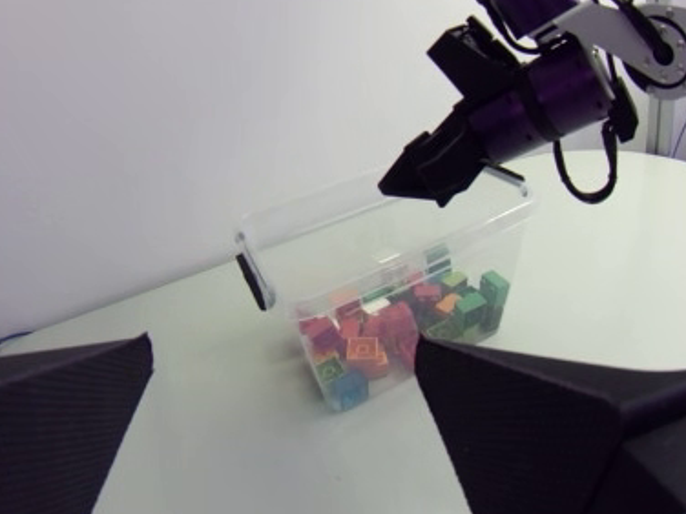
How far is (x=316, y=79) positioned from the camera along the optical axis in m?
0.64

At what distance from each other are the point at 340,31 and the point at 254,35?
0.481 ft

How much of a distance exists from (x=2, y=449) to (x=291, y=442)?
389mm

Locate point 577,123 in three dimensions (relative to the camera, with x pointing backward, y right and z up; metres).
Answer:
(-0.234, 0.159, 0.085)

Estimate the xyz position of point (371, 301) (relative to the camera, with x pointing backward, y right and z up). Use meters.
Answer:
(-0.344, 0.024, -0.037)

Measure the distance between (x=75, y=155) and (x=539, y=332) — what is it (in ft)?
2.30

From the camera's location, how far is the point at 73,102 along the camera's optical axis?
1.618ft

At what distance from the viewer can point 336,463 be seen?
36.6 centimetres

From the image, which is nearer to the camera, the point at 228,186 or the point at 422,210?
the point at 422,210

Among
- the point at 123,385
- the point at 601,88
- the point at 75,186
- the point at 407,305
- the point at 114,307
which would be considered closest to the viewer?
the point at 123,385

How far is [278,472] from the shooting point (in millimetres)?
363

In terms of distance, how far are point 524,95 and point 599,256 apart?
42.6cm

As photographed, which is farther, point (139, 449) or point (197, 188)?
point (197, 188)

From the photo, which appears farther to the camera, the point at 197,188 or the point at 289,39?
the point at 197,188

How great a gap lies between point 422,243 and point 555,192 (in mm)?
376

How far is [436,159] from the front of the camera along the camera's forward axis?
29.1 cm

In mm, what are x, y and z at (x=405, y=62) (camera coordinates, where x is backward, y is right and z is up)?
(-692, 124, 351)

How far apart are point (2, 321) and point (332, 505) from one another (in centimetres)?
68.6

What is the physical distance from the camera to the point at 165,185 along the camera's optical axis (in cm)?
61.7

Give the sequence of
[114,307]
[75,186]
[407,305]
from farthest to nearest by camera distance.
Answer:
[114,307] > [75,186] > [407,305]

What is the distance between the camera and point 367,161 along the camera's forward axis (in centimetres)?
75.2

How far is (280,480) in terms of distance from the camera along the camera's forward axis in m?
0.36

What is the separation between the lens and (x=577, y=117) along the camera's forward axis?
0.756 ft
